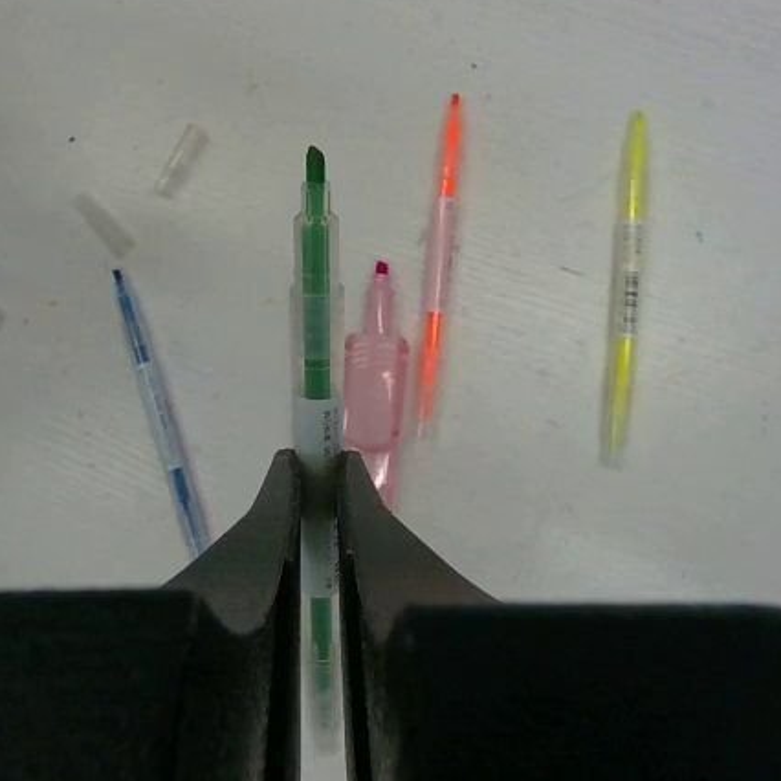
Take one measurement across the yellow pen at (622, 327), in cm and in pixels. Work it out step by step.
Real span: about 14.5 cm
Opposite edges: (613, 466), (638, 112)
Span in the image = sqrt((638 - 613)^2 + (466 - 112)^2) = 355 px
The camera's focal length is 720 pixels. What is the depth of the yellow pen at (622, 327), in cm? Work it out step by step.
Distance = focal length * real span / span in the image = 720 * 14.5 / 355 = 29.4 cm
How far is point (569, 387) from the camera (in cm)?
29.7
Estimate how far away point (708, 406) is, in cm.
29.0
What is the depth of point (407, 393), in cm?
30.5
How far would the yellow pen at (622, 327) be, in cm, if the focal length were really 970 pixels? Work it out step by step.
Distance = focal length * real span / span in the image = 970 * 14.5 / 355 = 39.6 cm
